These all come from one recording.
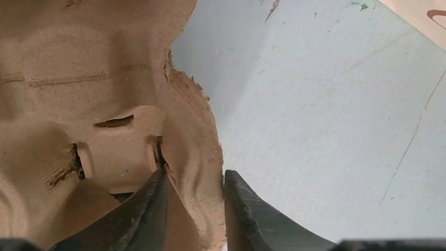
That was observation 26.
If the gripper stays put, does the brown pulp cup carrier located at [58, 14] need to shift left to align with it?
No
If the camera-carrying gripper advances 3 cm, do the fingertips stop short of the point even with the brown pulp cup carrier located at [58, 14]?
No
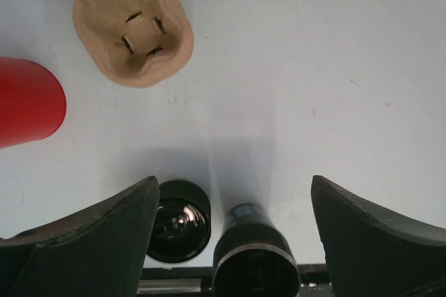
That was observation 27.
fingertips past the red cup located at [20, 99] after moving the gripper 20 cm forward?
Yes
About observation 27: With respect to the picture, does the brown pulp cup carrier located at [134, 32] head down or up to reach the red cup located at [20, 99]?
Down
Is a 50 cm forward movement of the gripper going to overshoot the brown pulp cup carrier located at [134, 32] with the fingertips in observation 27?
Yes
